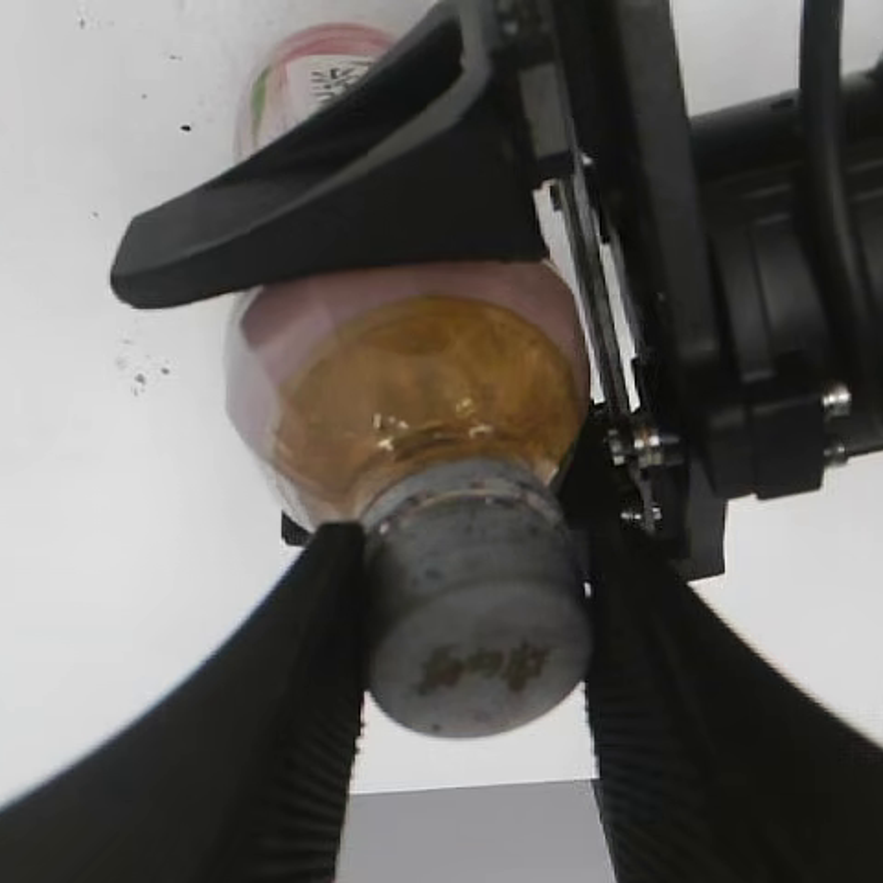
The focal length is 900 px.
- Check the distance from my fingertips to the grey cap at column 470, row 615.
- roughly 1.4 centimetres
